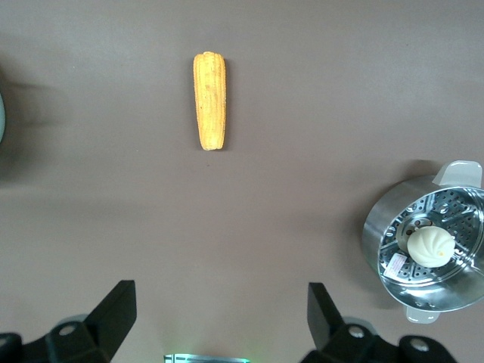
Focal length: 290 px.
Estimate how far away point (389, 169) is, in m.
0.537
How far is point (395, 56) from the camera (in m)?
0.486
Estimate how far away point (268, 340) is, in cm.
63.9
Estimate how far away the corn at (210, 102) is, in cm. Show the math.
Actual size ≈ 15.2 cm
Edges: (208, 51), (212, 149)
Size in pixels = √((212 - 208)² + (149 - 51)²) = 98 px
Depth = focal length × actual size / size in pixels = 290 × 15.2 / 98 = 45.0 cm
